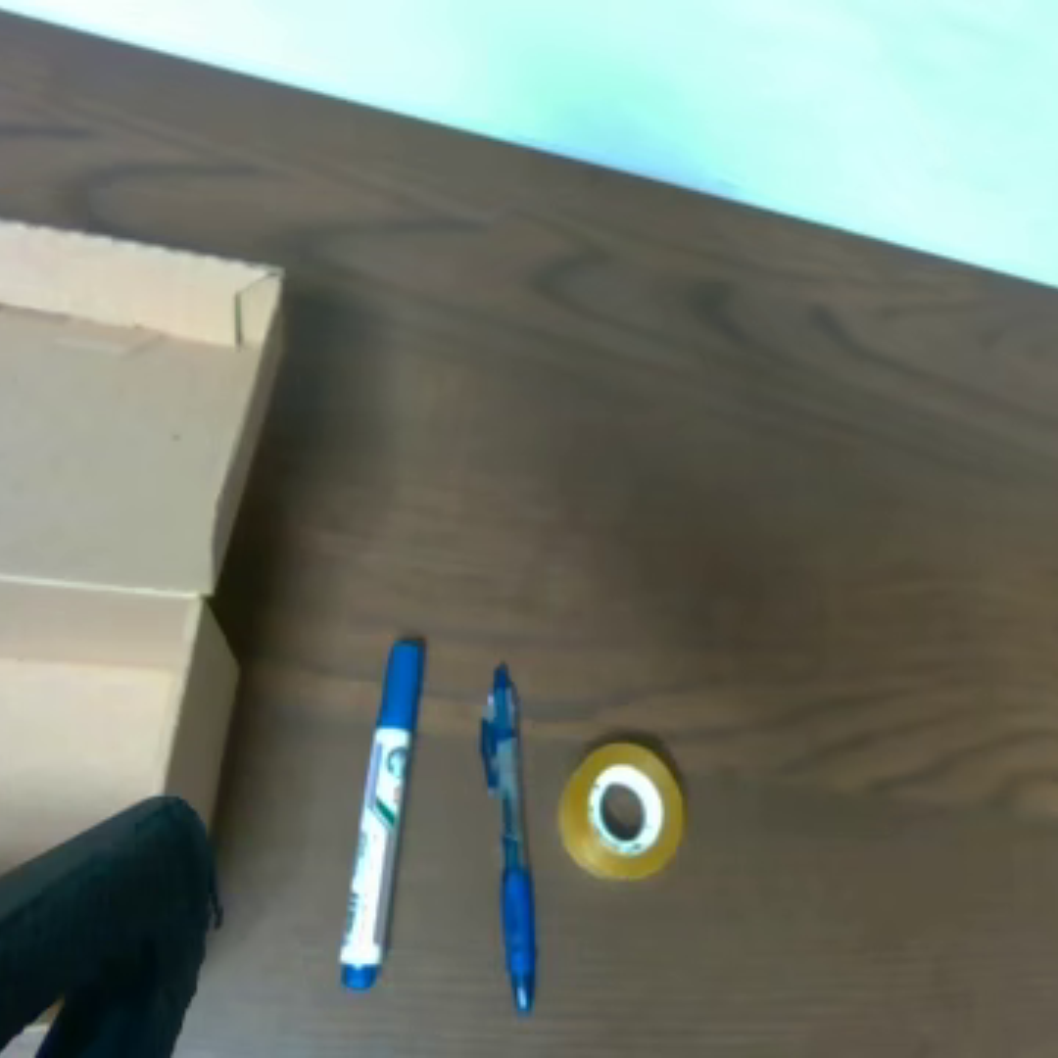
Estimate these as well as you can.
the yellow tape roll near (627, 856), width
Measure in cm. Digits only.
5.5
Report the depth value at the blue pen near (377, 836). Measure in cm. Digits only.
39.3
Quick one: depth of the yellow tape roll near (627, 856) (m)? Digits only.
0.414
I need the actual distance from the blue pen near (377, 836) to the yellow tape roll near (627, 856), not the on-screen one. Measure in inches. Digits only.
4.2
